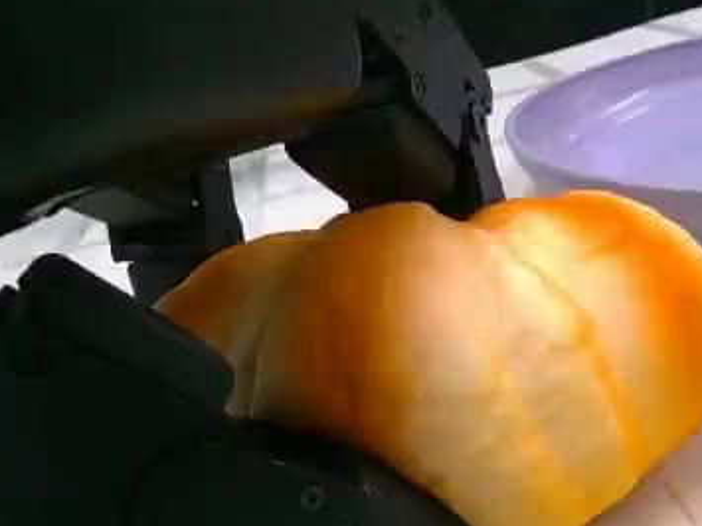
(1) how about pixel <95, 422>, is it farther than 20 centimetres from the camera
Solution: No
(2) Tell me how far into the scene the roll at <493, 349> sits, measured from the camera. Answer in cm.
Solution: Approx. 10.9 centimetres
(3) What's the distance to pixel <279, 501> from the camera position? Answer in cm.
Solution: Approx. 9.3 centimetres
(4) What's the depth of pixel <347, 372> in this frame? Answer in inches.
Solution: Approx. 4.3 inches
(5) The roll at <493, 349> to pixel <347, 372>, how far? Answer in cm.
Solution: Approx. 2.1 centimetres
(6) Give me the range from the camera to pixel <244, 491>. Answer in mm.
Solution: Approx. 92 millimetres
